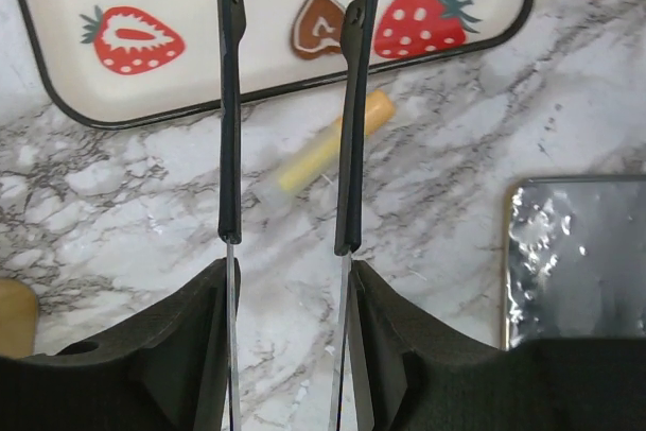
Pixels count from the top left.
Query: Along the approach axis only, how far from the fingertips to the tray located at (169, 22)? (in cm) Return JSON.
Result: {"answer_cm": 21}
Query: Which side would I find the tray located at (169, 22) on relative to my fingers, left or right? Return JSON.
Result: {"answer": "left"}
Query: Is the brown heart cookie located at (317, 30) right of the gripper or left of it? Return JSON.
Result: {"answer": "right"}
